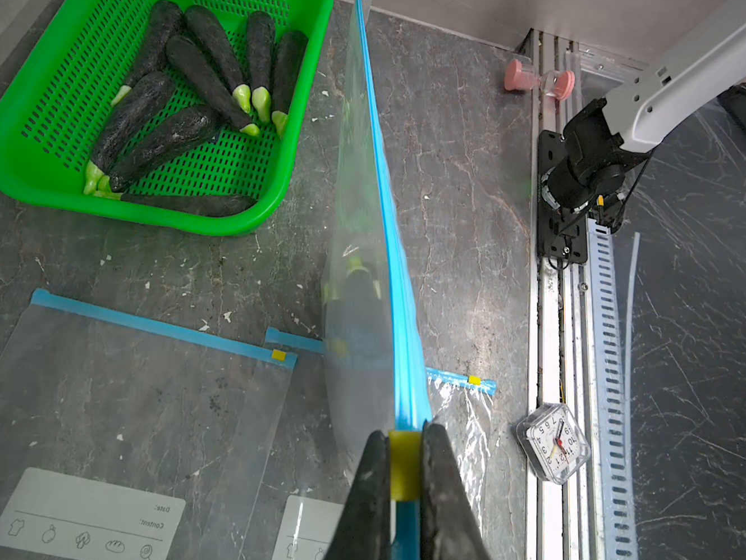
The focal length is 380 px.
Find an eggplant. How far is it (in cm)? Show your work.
Location: (144, 100)
Edge pixels: (85, 173), (166, 74)
Size in the image = √((166 − 85)² + (173 − 74)²) = 128 px
True size ≈ 14.1 cm
Depth = focal length × true size ÷ size in the image = 380 × 14.1 ÷ 128 = 41.9 cm
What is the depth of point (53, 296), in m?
0.38
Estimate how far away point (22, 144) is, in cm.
35.6
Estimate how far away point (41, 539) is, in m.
0.32
